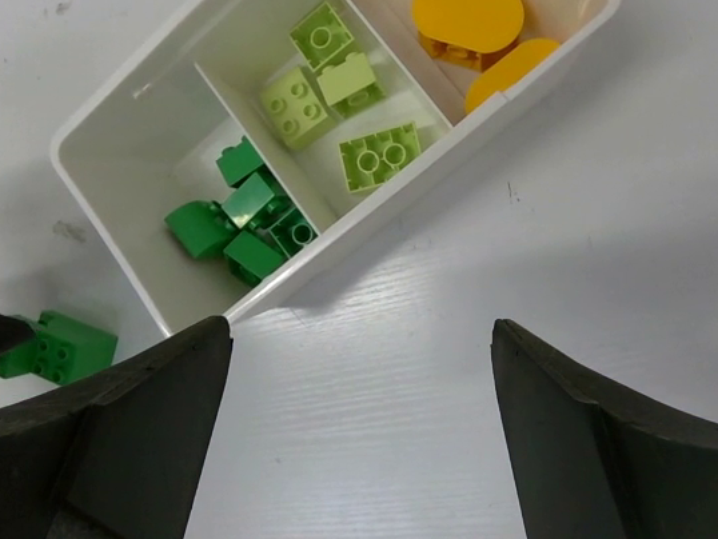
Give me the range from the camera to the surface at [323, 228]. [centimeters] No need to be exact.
About 29 centimeters
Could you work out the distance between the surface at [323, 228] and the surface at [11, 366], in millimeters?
About 230 millimeters
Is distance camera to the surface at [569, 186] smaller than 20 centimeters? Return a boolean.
False
